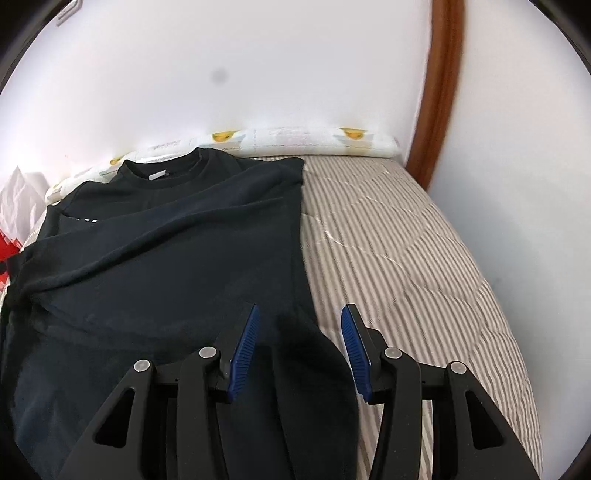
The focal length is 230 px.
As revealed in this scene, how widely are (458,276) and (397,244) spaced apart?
0.310 ft

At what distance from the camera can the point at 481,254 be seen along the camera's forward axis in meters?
0.35

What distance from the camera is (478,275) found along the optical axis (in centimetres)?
24.1

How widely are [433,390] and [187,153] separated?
1.417 ft

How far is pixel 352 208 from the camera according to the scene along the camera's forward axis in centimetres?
31.0

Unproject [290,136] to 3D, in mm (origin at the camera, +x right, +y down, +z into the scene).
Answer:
(-18, -209, 378)

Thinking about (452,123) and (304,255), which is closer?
(304,255)

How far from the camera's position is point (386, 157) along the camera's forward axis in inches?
16.59

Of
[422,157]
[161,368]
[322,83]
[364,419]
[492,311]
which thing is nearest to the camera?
[161,368]

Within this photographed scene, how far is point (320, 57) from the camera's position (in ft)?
0.95

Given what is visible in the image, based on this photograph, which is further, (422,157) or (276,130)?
(422,157)

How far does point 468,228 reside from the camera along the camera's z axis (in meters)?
0.38

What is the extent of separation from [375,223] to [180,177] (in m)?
0.30

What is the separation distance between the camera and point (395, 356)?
7.3 cm

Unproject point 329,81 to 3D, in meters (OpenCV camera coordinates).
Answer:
(0.052, -0.307, 0.328)

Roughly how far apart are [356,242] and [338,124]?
27.3 cm

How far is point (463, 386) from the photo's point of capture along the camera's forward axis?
2.08 inches

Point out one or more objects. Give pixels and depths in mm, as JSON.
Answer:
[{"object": "white printed pillow", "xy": [295, 140], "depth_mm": 378}, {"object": "striped quilt", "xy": [406, 251], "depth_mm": 261}]
